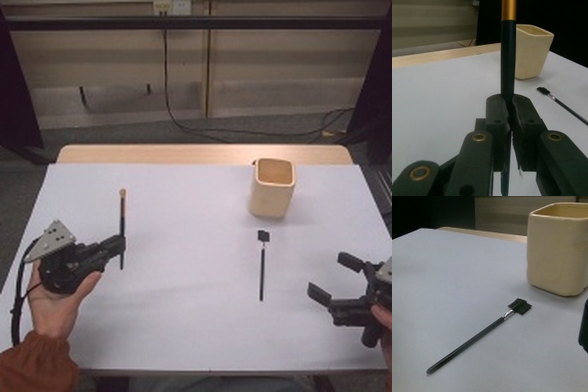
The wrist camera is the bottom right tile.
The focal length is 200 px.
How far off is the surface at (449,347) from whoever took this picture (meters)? 0.233m
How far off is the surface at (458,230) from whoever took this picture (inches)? 27.8in
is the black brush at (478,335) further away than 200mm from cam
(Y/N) Y
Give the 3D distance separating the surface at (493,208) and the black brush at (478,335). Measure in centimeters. 164.8cm
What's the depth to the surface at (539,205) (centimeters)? 150.9cm
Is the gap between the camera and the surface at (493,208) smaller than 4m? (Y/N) Y
